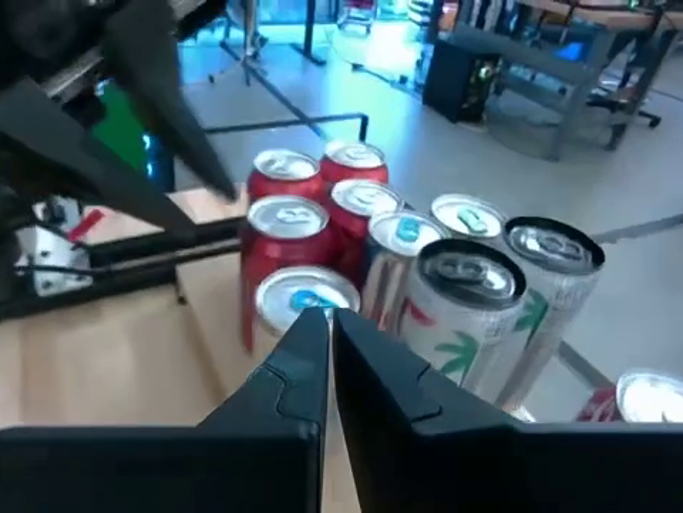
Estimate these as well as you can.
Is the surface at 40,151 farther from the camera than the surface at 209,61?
Nope.
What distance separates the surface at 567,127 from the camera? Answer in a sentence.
As far as I can tell, the surface at 567,127 is 9.8 feet from the camera.
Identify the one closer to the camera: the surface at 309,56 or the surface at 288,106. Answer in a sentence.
From the camera's viewpoint, the closer of the surface at 309,56 and the surface at 288,106 is the surface at 288,106.
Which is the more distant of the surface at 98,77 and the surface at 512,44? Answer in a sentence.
Between the surface at 98,77 and the surface at 512,44, the object deeper in the scene is the surface at 512,44.
